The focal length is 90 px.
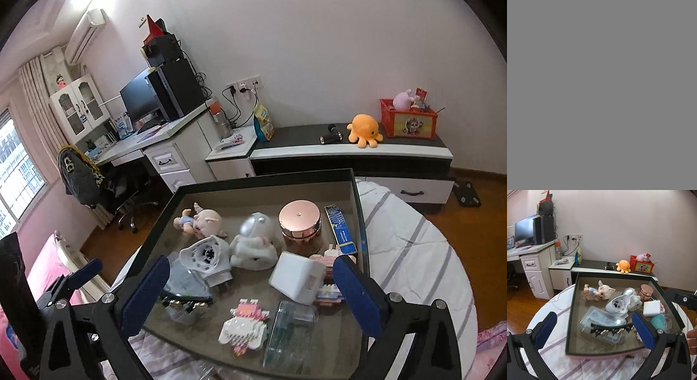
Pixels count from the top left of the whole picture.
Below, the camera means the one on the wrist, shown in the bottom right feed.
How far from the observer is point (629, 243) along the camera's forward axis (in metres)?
1.183

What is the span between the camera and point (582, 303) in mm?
245

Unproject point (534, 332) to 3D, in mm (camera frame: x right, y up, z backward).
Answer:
(-59, -43, -55)

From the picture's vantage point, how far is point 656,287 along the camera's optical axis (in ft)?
0.951

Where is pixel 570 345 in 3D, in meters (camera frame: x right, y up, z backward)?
(-0.051, -0.104, -0.121)

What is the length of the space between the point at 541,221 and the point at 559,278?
78.5 cm

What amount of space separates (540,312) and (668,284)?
7.158ft

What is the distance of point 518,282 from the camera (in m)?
1.243

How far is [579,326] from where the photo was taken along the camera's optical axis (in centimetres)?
18.8

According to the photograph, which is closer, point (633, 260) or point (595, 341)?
point (595, 341)

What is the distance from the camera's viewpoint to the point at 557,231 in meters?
1.035

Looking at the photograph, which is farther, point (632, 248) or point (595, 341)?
point (632, 248)

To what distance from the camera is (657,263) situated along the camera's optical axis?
1351 millimetres

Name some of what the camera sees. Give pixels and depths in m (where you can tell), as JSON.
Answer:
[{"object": "striped cloth", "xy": [555, 348], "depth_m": 0.134}, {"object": "clear plastic box", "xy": [603, 322]}, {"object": "pig doll", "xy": [600, 291], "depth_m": 0.237}, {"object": "black hair clip", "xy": [611, 330], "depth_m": 0.149}]

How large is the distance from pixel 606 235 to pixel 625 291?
3.676ft

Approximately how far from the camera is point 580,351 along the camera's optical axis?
0.141 meters

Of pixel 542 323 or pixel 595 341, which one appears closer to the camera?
pixel 542 323

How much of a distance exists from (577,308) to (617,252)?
121.4cm
